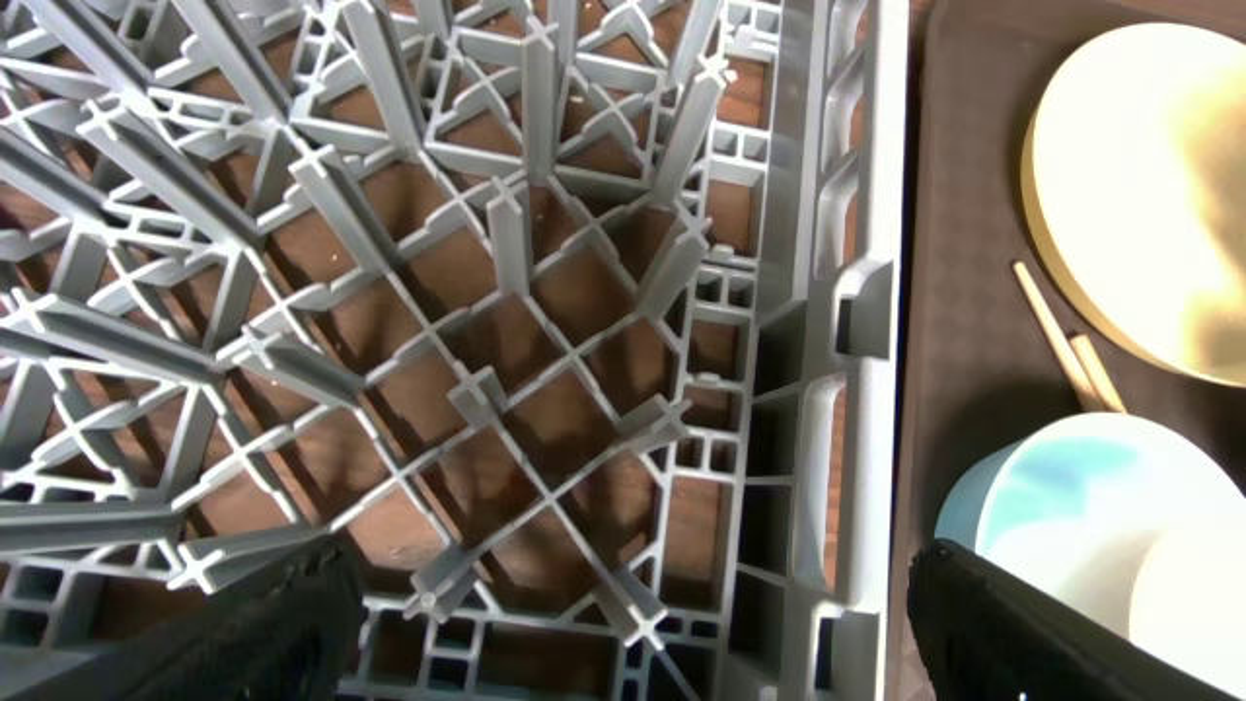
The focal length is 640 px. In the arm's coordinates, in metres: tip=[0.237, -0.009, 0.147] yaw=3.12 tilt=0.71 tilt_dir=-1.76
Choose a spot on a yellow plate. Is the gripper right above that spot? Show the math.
Yellow plate: at (1136, 139)
Going straight down, the gripper lands at: (567, 535)
Offset right in the picture ≈ 0.278 m
Offset up in the picture ≈ 0.193 m
Picture right, in the arm's axes = (cos(yaw), sin(yaw)) = (cos(3.12), sin(3.12)) = (-1.000, 0.022)
Picture up, in the arm's axes = (-sin(yaw), cos(yaw)) = (-0.022, -1.000)
Move = offset right × picture right + offset up × picture up = 0.278 × (-1.000, 0.022) + 0.193 × (-0.022, -1.000) = (-0.282, -0.187) m
Goal = tip + move = (0.237, -0.009) + (-0.282, -0.187) = (-0.045, -0.196) m
Length of the move = √((-0.282)² + (-0.187)²) = 0.338 m
Lined up (within 0.02 m)? 0.338 ≥ 0.02, so no
